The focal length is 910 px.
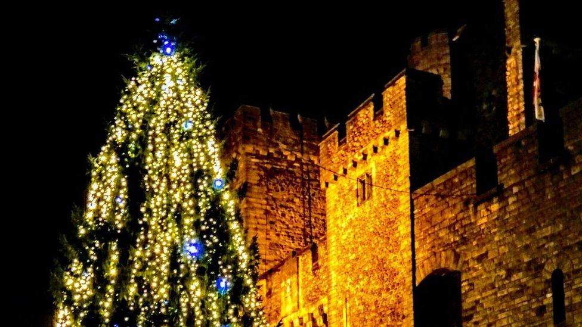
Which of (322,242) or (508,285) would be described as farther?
(322,242)

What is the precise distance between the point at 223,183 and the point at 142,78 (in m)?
3.04

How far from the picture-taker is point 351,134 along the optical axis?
2377 centimetres

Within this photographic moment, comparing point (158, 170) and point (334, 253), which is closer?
point (158, 170)

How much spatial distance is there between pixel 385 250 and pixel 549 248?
5.60 meters

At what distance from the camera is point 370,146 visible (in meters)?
22.7

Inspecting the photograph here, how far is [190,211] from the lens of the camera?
64.8ft

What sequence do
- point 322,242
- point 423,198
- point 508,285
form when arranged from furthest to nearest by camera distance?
point 322,242 → point 423,198 → point 508,285

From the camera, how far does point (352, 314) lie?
74.0 feet

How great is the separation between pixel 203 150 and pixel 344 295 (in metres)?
5.58

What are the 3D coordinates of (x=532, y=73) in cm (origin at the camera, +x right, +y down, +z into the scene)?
(585, -218, 2208)

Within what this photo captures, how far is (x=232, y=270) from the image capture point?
1983 centimetres

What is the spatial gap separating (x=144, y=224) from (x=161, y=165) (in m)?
1.34

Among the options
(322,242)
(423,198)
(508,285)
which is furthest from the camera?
(322,242)

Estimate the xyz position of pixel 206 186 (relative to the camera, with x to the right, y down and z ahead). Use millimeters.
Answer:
(-1855, 498, 20078)

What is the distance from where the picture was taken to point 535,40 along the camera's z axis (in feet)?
66.8

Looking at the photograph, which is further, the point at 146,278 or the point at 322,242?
the point at 322,242

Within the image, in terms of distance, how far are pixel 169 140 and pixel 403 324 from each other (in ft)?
21.8

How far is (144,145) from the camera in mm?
20188

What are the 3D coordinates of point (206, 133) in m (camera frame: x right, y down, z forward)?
(-1.90, -0.68, 20.42)

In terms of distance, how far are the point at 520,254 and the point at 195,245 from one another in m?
6.85

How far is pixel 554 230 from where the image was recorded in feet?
54.0

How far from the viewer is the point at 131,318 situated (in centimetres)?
1894
